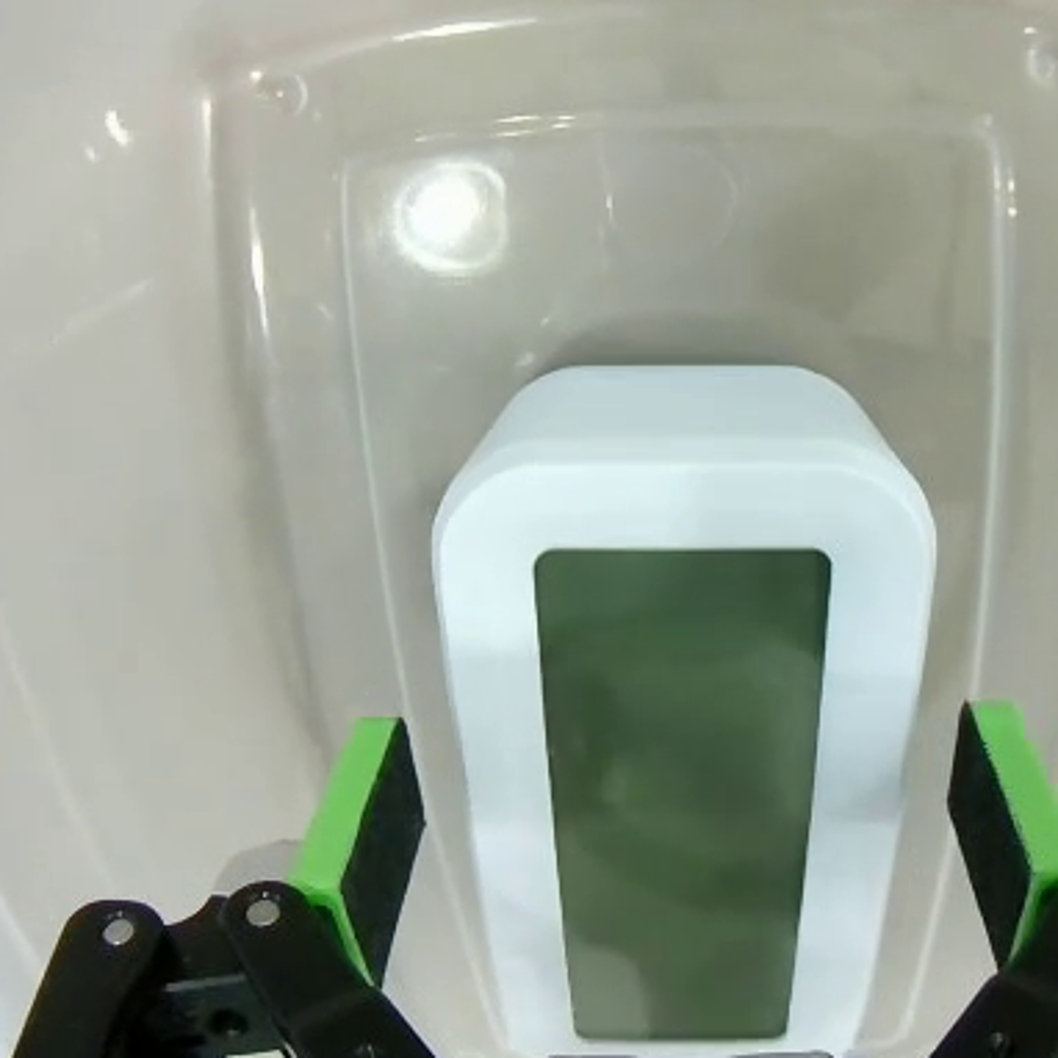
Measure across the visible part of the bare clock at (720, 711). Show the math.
Actual size ~ 6.6 cm
Edge pixels: (455, 711), (909, 711)
Apparent size = 909 - 455 = 454 px
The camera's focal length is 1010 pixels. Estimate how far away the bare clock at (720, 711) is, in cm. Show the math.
Depth = focal length * actual size / apparent size = 1010 * 6.6 / 454 = 14.7 cm
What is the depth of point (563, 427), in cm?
14.1
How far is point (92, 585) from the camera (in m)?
0.193
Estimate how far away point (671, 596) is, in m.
0.135
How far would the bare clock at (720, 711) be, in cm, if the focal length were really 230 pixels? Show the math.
Depth = focal length * actual size / apparent size = 230 * 6.6 / 454 = 3.3 cm
